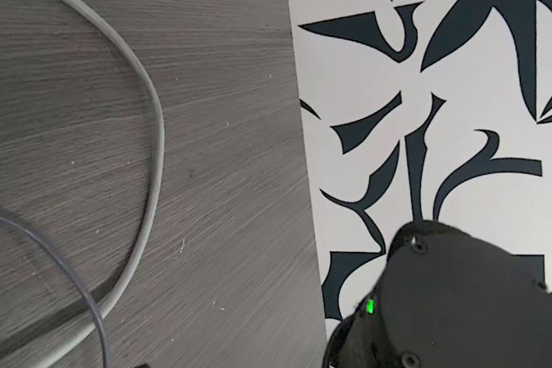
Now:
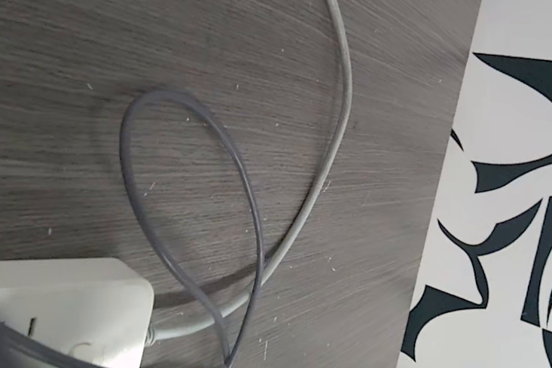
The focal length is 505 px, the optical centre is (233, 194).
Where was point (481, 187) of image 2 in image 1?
[346, 147]
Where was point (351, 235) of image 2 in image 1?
[228, 267]
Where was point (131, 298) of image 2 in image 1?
out of view
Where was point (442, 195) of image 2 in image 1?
[313, 165]
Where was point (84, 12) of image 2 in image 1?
out of view
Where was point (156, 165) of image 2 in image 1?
out of view
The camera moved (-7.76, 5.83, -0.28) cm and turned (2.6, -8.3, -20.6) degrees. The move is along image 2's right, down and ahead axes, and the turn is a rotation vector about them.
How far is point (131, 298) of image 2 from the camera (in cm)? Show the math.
In image 1: out of view, so can't triangulate
Depth ≈ 22.9 cm
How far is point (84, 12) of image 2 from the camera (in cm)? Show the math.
In image 1: out of view, so can't triangulate
Depth ≈ 21.3 cm
